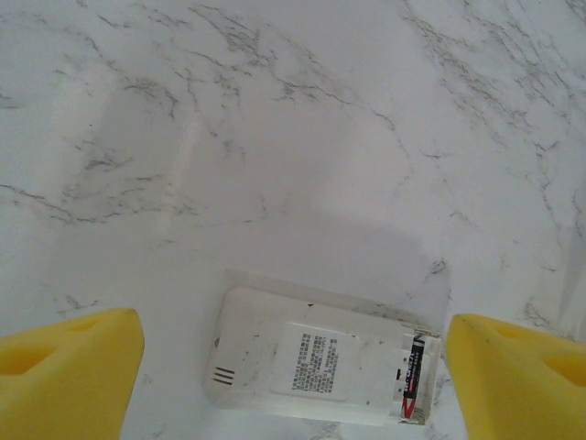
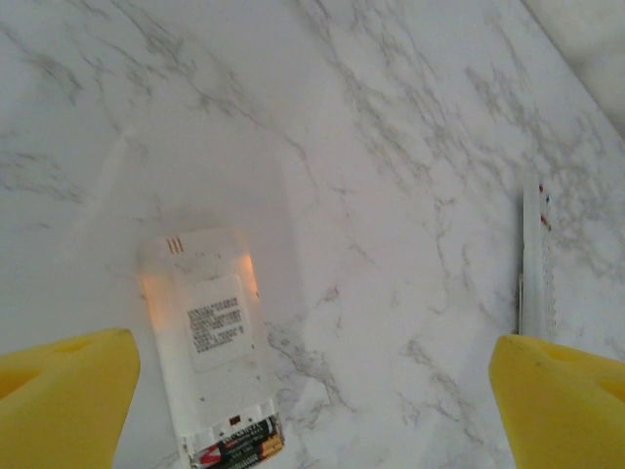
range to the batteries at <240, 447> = 19.1 cm
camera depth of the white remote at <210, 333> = 18.5 cm
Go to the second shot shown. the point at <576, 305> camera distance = 45.1 cm
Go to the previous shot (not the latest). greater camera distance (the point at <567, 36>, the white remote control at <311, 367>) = the point at <567, 36>
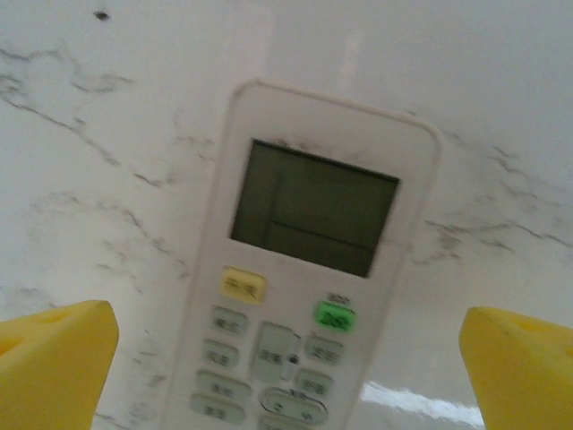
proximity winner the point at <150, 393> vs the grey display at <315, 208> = the grey display at <315, 208>
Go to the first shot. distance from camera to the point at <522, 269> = 25.2 cm
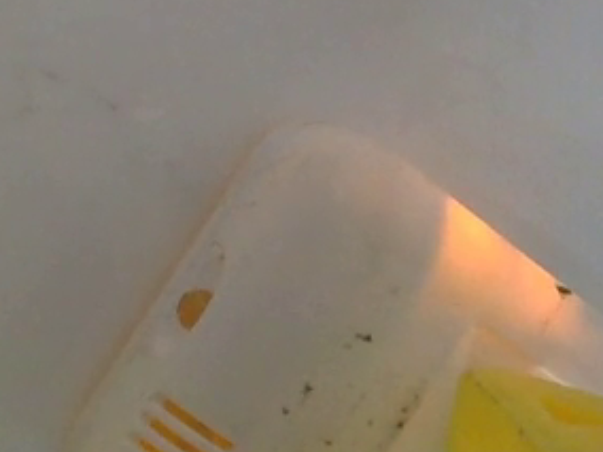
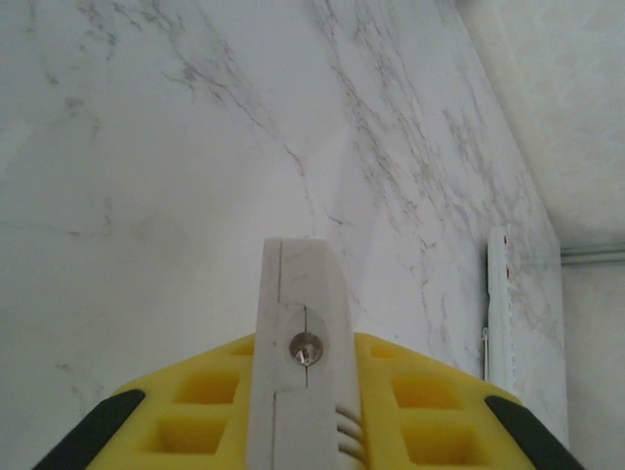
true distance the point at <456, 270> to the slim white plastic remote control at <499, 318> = 6.5 cm
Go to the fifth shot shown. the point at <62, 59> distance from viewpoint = 11.7 cm
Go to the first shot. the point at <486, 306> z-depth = 23.6 cm
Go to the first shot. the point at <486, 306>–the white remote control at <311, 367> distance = 13.8 cm
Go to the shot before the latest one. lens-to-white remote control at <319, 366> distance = 9.3 cm
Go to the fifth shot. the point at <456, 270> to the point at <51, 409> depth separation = 23.1 cm
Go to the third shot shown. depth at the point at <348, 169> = 8.6 cm
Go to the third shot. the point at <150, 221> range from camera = 11.1 cm
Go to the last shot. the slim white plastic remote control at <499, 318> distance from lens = 34.7 cm
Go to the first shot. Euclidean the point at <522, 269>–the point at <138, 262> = 25.0 cm
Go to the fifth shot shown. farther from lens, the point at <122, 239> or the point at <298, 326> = the point at <122, 239>
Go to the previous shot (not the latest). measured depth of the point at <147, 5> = 9.2 cm
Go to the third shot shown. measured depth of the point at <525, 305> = 10.3 cm
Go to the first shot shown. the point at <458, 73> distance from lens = 24.9 cm
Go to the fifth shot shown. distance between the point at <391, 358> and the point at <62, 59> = 12.9 cm
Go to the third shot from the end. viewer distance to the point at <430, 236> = 10.2 cm
